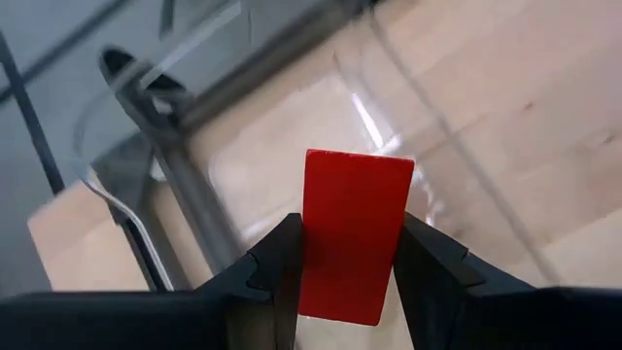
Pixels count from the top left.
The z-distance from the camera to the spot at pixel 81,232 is 289 mm.
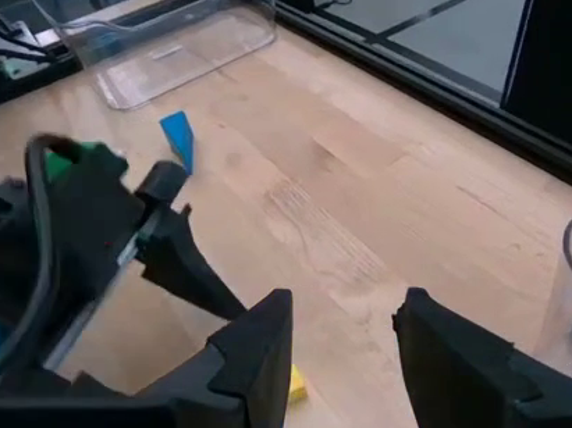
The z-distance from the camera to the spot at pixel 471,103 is 401 mm.
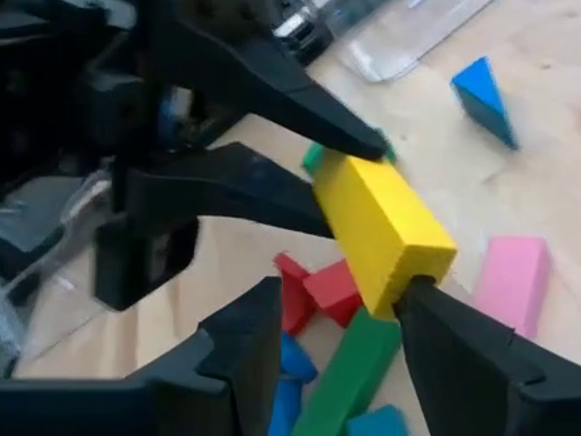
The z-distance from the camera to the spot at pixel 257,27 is 151 mm.
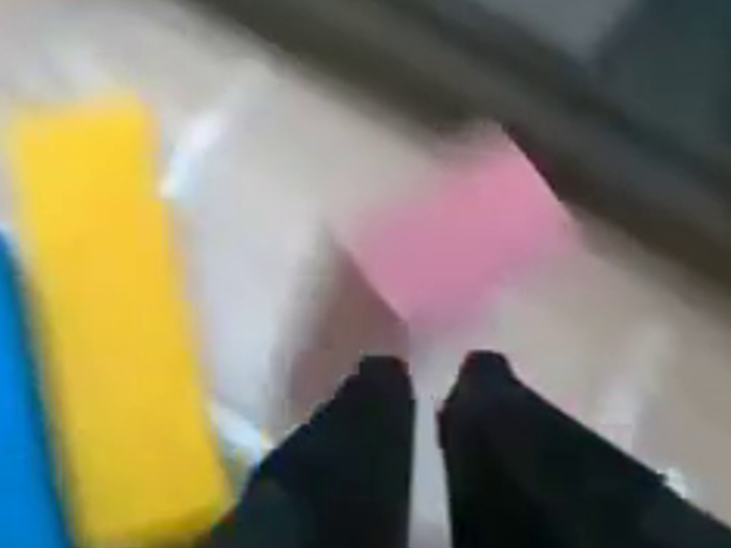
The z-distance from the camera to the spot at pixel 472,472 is 91 mm.
